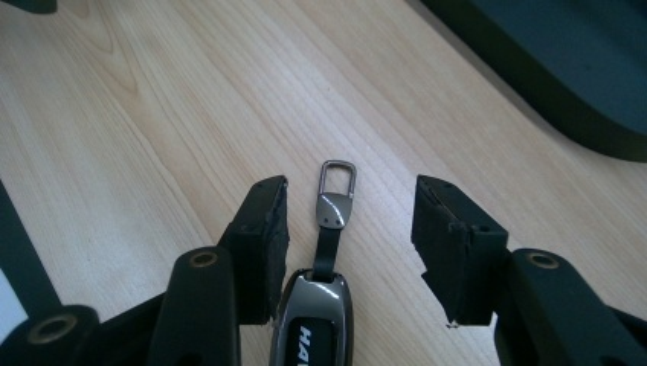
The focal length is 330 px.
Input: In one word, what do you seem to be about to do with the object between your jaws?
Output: Grasping
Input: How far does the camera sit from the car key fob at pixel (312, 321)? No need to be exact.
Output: 0.17 metres.
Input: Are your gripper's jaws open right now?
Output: Yes, they're open.
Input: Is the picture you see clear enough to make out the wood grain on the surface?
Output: Yes, the image is clear enough to show the wood grain, though it looks slightly soft.
